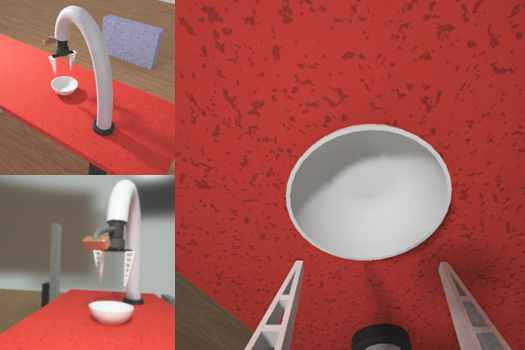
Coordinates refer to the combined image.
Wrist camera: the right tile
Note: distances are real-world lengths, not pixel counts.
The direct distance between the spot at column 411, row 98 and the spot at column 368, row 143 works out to 5 centimetres.
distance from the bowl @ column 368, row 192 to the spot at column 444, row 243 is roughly 12 centimetres
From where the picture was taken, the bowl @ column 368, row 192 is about 24 centimetres away.
